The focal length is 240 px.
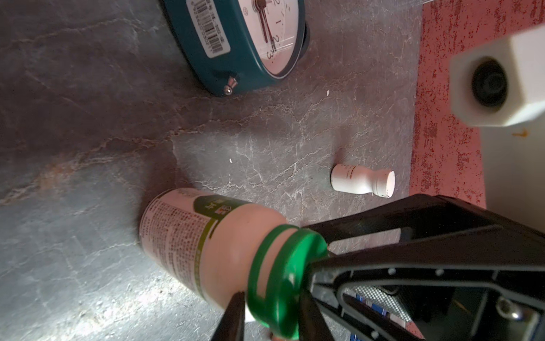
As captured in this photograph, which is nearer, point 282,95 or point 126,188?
point 126,188

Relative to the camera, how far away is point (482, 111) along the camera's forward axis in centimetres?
10.0

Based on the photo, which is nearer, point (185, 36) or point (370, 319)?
point (370, 319)

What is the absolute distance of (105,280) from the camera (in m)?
0.138

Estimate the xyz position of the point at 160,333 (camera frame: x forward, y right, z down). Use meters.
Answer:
(0.166, -0.078, 0.106)

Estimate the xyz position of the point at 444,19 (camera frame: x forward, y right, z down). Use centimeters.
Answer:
(61.8, 44.6, -36.7)

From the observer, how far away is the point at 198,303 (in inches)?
7.38

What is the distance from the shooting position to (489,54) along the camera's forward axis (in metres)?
0.090

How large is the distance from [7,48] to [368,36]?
1.351 feet

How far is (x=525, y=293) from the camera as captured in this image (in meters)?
0.078

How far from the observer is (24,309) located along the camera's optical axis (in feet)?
0.376

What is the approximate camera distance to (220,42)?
5.26 inches

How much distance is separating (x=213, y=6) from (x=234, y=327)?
0.446ft

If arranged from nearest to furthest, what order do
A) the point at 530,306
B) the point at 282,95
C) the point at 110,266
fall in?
the point at 530,306 → the point at 110,266 → the point at 282,95

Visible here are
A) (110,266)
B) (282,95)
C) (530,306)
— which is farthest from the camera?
(282,95)

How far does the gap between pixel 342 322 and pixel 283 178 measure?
0.163 meters

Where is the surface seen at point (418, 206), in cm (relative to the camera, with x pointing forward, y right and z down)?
(12.7, 7.8, 1.8)

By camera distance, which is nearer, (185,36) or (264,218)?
(264,218)

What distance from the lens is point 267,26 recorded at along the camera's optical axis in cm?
15.2

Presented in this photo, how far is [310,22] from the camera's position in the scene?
26.3cm

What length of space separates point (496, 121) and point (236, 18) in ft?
0.402

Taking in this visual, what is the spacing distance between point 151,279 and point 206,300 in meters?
0.069

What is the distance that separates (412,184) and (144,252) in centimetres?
74.3
